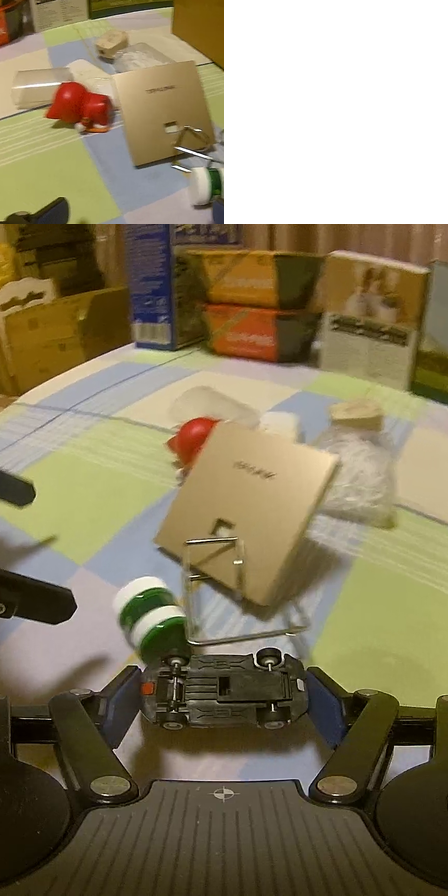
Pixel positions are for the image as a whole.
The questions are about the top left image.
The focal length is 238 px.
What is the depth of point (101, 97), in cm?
24.0
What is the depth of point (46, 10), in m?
0.422
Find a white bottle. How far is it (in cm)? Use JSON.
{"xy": [90, 71], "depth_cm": 30.4}
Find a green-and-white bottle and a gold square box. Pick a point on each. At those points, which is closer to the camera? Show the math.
Green-and-white bottle: at (213, 186), depth ≈ 17.5 cm
Gold square box: at (164, 112), depth ≈ 21.9 cm
Compare the depths: 17.5 < 21.9
Answer: green-and-white bottle
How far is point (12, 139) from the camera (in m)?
0.237
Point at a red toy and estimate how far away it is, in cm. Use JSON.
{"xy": [80, 108], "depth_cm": 24.1}
